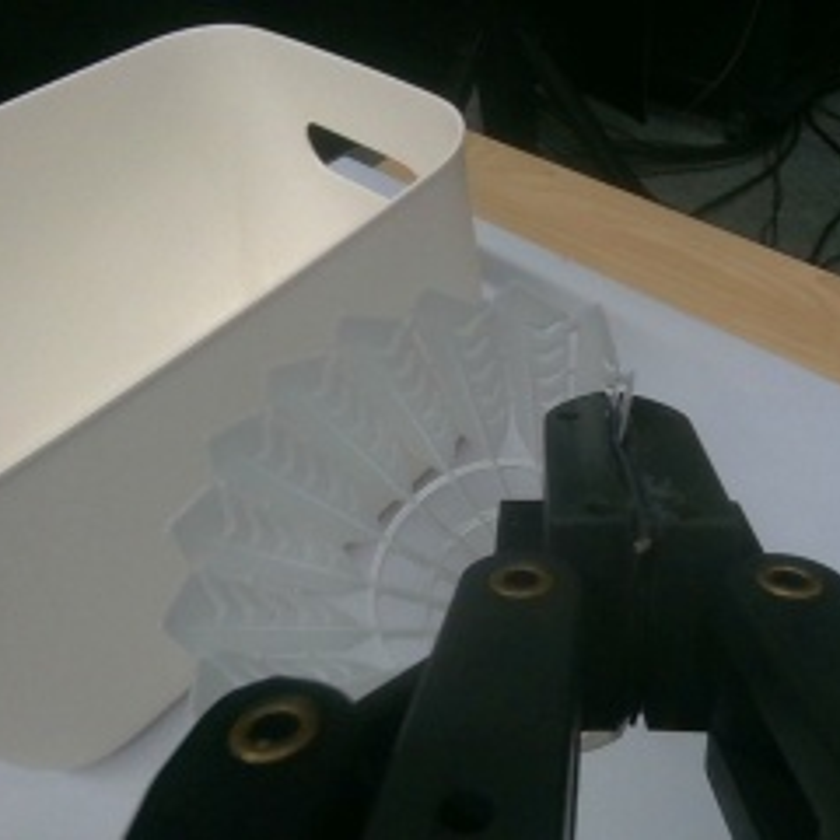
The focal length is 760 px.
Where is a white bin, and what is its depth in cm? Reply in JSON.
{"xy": [68, 271], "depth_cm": 35.2}
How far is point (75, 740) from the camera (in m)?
0.26
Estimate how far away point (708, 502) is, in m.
0.08
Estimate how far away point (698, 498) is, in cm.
8.5
